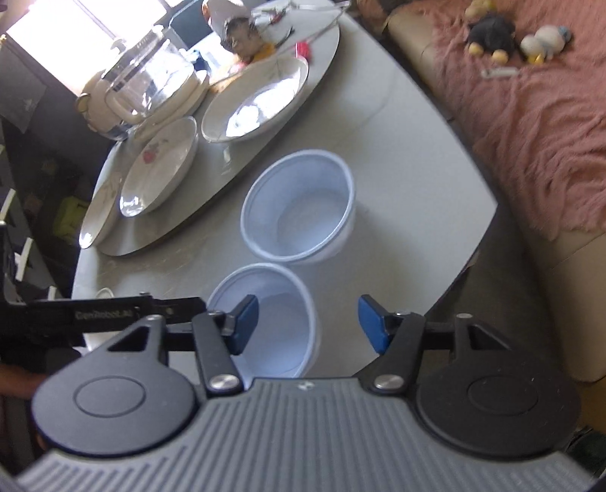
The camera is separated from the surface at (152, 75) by 16.2 inches.
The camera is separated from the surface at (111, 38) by 47.5 inches.
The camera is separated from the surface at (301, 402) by 2.0 inches.
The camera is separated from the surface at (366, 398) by 2.0 inches.
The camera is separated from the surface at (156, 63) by 15.6 inches.
